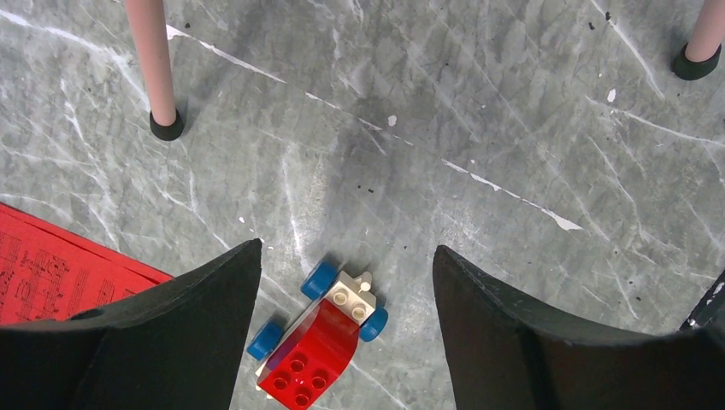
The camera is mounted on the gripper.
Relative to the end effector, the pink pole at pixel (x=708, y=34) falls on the right.
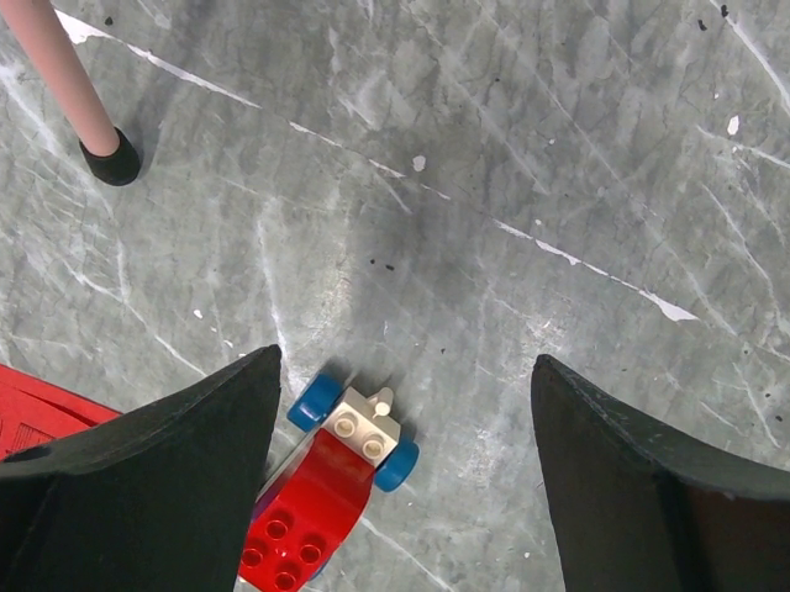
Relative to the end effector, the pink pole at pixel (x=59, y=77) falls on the left.
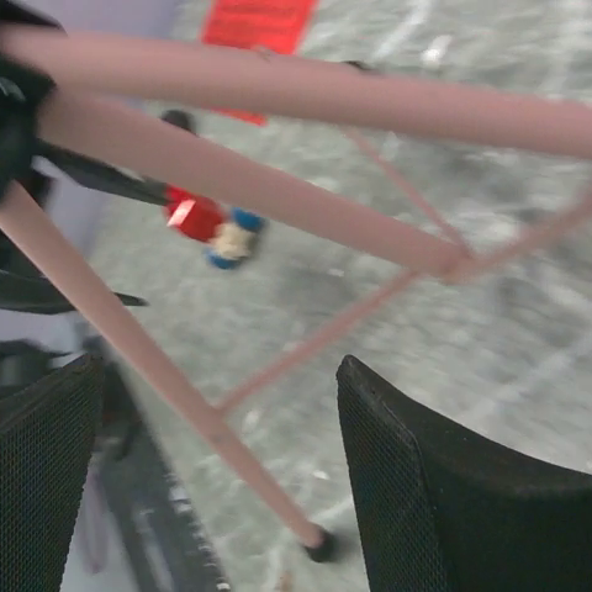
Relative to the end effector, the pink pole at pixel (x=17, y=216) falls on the left.
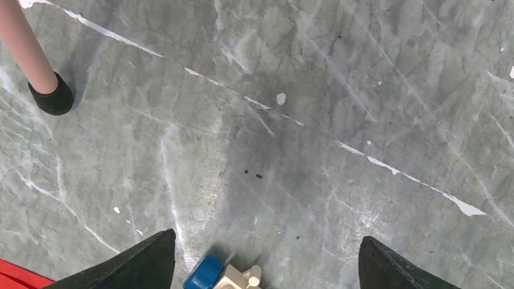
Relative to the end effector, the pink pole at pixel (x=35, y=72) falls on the left.
